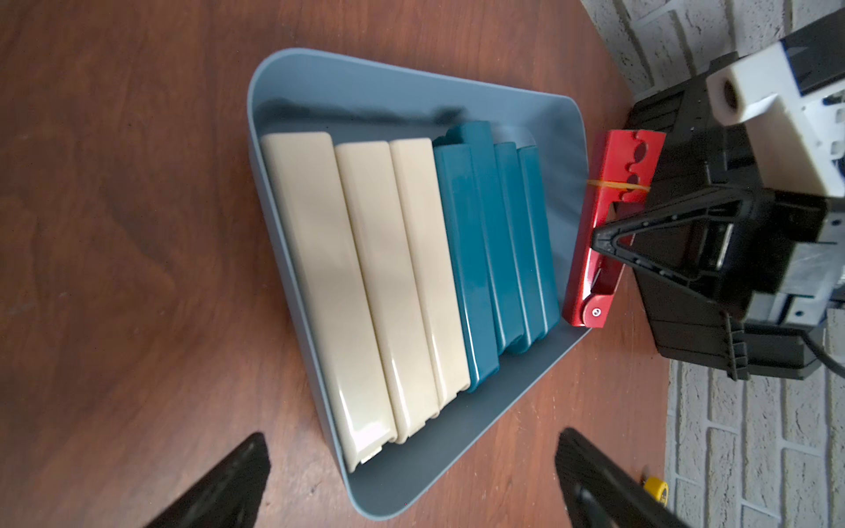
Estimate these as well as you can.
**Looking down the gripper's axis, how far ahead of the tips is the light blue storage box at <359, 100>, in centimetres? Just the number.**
10.9

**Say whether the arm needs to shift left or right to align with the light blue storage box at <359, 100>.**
left

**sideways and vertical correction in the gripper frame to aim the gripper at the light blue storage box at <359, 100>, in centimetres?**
3.0 left; 9.2 up

